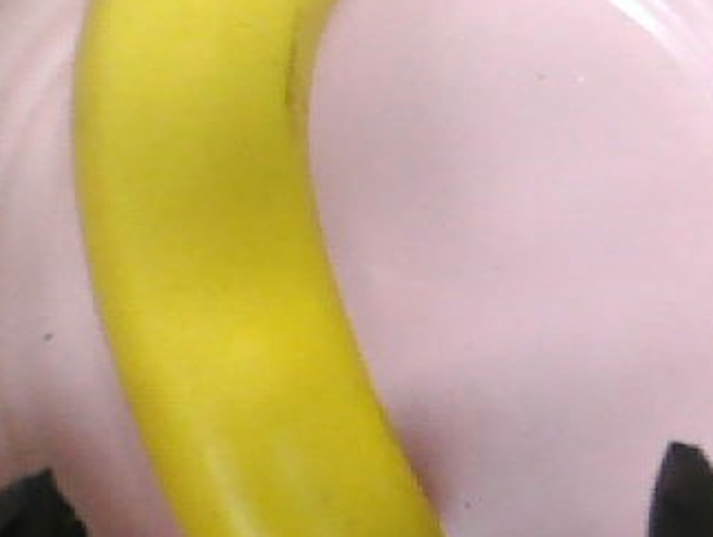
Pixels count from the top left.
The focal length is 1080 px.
Give the depth of pixel (579, 297) relative to the camera. Tell me briefly.
=> 21.6 cm from the camera.
Say the depth of pixel (427, 458). Tell me briefly.
=> I'd estimate 20.4 cm.
Please tell me the depth of pixel (411, 319) as seen from the camera. Tell me briefly.
=> 21.1 cm or so.
Of the two, pixel (632, 266) and pixel (113, 85), which is closest to the camera? Tell me briefly.
=> pixel (113, 85)
Say the depth of pixel (566, 180). Tell me briefly.
=> Depth: 22.2 cm.
